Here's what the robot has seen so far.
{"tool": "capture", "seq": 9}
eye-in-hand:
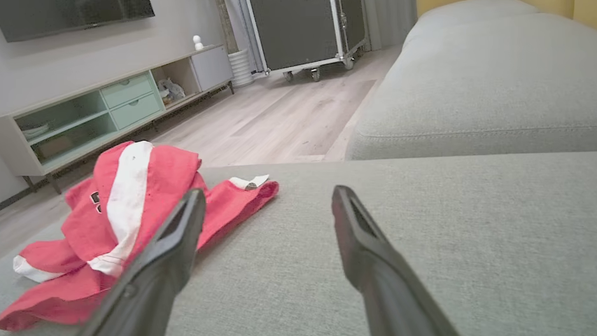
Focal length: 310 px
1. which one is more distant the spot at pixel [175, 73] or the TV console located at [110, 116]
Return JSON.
{"result": "spot at pixel [175, 73]"}
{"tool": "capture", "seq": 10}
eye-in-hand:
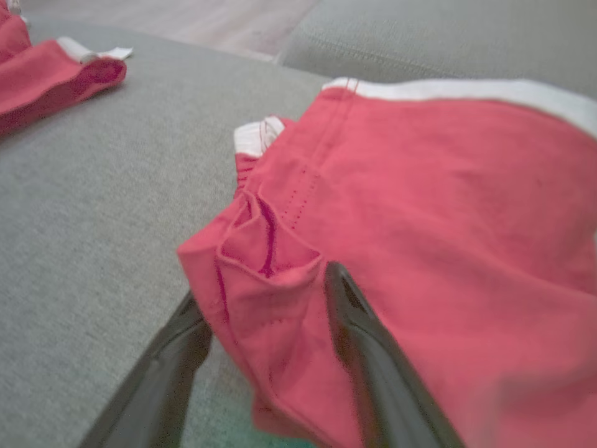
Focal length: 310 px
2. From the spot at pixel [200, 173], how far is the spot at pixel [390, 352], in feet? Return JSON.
{"result_ft": 0.5}
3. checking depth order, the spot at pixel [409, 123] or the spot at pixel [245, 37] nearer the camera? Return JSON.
{"result": "spot at pixel [409, 123]"}
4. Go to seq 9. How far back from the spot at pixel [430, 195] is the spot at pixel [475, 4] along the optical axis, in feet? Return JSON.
{"result_ft": 5.2}
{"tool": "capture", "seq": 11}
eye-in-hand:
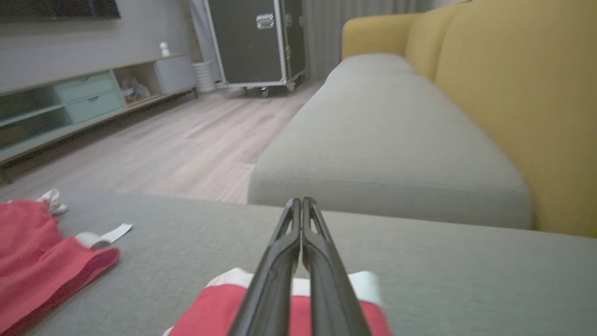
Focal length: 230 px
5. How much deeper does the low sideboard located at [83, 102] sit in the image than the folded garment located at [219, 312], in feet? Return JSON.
{"result_ft": 4.8}
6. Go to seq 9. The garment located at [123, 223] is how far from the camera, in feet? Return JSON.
{"result_ft": 1.0}
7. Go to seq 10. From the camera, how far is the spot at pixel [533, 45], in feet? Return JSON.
{"result_ft": 1.4}
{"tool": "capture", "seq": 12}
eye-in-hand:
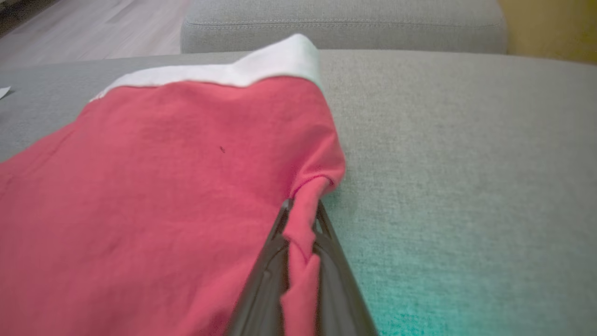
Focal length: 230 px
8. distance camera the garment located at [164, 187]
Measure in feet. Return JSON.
{"result_ft": 0.3}
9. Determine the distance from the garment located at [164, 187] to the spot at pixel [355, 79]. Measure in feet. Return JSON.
{"result_ft": 0.5}
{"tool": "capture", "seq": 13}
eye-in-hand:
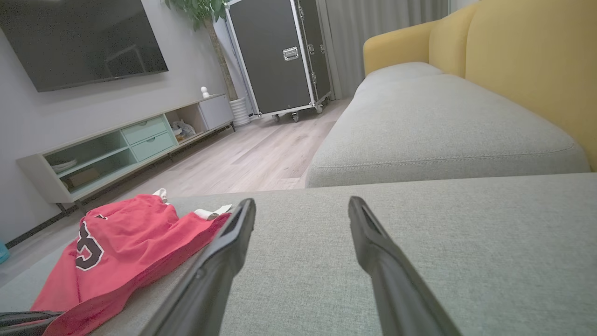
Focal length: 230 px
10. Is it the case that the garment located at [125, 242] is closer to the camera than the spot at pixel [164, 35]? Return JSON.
{"result": true}
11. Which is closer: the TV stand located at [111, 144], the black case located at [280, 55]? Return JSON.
{"result": "TV stand"}
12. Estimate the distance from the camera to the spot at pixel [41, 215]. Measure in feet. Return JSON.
{"result_ft": 5.3}
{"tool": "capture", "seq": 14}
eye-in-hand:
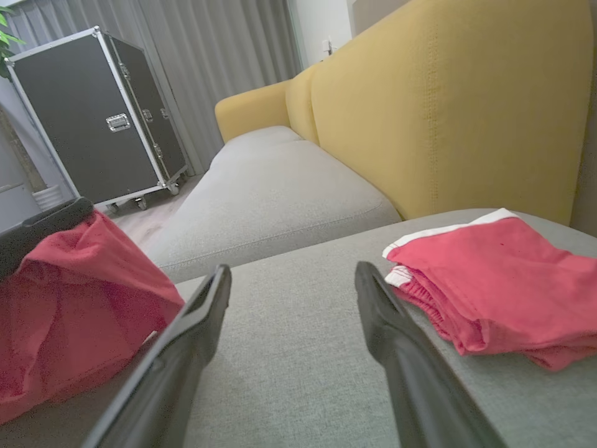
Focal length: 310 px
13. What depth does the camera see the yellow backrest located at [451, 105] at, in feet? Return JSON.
{"result_ft": 1.6}
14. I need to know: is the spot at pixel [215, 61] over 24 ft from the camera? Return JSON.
{"result": false}
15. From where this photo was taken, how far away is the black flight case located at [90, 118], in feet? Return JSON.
{"result_ft": 7.4}
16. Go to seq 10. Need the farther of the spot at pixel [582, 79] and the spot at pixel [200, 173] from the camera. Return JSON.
{"result": "spot at pixel [582, 79]"}
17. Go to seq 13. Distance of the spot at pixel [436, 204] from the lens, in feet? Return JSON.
{"result_ft": 0.9}
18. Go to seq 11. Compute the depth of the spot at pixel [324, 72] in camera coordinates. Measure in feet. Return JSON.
{"result_ft": 10.4}
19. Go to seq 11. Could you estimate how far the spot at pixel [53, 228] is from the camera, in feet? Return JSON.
{"result_ft": 0.9}
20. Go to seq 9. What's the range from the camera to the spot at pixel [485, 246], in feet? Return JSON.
{"result_ft": 0.8}
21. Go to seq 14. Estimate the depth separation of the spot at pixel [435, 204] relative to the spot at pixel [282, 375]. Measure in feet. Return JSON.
{"result_ft": 1.2}
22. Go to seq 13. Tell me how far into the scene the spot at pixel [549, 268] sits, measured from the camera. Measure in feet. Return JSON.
{"result_ft": 0.5}
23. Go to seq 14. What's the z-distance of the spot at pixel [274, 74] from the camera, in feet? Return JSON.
{"result_ft": 10.9}
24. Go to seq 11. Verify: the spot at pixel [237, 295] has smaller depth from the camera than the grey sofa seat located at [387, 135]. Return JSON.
{"result": true}
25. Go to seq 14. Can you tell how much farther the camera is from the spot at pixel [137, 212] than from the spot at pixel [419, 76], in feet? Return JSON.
{"result_ft": 6.6}
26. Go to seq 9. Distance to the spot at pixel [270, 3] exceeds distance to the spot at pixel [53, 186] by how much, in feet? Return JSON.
{"result_ft": 2.5}
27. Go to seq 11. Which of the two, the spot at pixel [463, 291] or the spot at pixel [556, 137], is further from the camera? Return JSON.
{"result": "spot at pixel [556, 137]"}
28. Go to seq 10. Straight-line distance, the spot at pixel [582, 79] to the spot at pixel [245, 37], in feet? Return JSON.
{"result_ft": 3.6}
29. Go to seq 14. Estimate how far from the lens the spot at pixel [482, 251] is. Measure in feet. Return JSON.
{"result_ft": 0.8}
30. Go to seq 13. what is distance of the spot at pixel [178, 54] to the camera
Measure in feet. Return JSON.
{"result_ft": 8.7}
